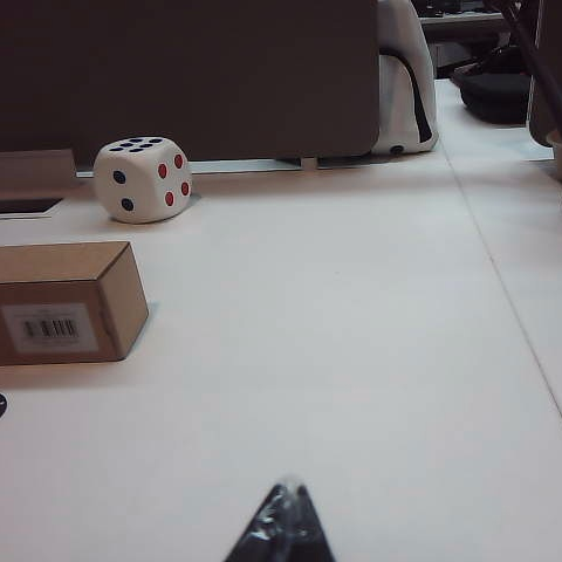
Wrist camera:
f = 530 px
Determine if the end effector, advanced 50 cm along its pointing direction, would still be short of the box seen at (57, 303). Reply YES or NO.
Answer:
NO
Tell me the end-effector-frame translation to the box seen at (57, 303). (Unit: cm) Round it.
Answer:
Move 19 cm left, 12 cm down and 24 cm forward.
